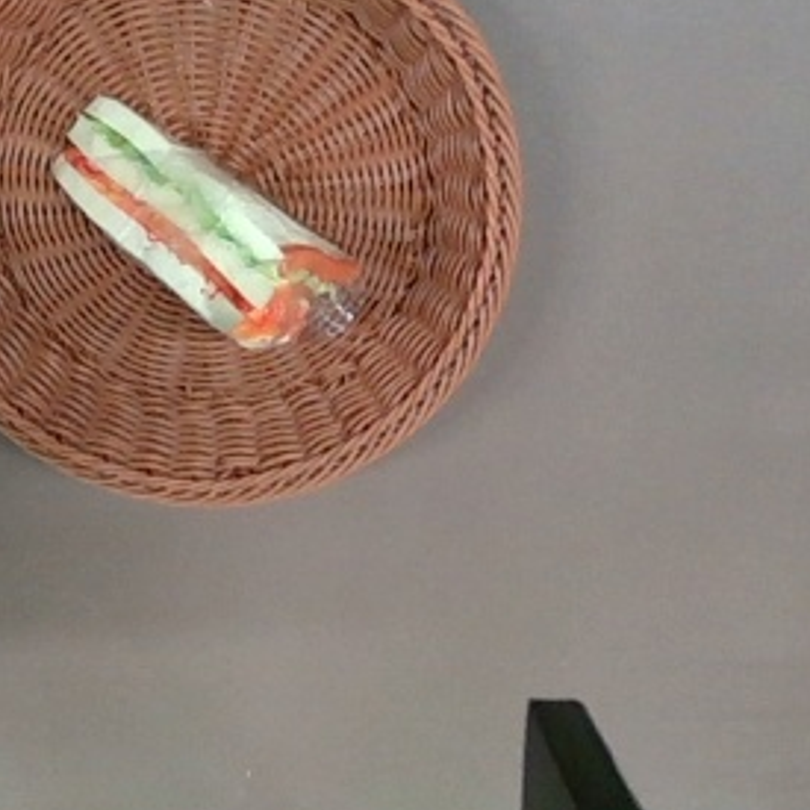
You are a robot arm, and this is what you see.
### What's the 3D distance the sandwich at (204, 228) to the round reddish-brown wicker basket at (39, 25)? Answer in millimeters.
142 mm

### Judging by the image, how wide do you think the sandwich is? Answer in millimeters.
55 mm

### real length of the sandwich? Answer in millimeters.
162 mm

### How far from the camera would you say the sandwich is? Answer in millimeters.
483 mm

